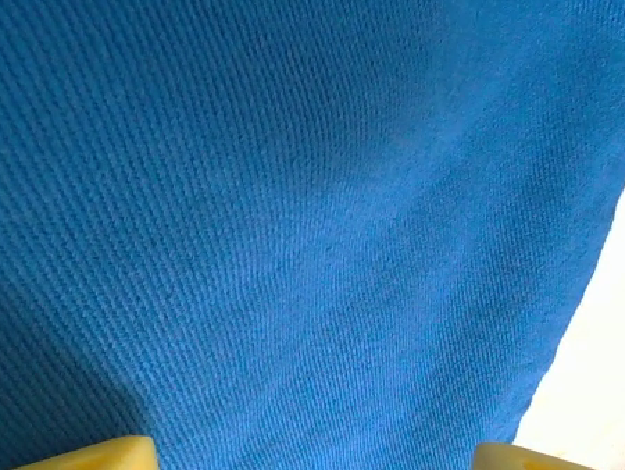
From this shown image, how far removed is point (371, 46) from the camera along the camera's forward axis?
0.333ft

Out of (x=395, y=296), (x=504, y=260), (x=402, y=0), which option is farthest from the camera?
(x=504, y=260)

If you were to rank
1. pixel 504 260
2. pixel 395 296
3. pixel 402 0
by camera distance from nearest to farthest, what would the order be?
pixel 402 0 → pixel 395 296 → pixel 504 260

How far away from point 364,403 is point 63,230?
9.5 centimetres

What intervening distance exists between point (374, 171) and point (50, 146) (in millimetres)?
61

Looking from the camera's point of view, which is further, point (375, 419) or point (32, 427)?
point (375, 419)

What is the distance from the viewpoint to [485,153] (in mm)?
143

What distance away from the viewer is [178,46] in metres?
0.081

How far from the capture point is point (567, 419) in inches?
12.07

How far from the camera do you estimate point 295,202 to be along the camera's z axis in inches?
3.97

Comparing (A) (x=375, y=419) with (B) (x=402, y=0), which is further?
(A) (x=375, y=419)

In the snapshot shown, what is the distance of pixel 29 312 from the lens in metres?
0.081

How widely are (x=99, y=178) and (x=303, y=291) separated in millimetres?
50

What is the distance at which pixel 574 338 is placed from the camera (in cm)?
26.5

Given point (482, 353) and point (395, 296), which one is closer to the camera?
point (395, 296)

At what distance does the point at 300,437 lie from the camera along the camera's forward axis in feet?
0.439

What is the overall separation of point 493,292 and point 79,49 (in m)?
0.129

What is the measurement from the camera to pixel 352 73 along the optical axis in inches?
3.96

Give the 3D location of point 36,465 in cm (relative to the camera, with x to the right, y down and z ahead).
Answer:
(-4.0, 3.4, 7.7)

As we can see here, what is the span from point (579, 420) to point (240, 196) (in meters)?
0.307

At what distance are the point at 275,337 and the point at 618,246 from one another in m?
0.202

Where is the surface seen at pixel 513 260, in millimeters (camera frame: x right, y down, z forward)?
(59, 8, 161)

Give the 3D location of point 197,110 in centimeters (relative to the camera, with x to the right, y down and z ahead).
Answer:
(-1.8, -1.9, 8.6)
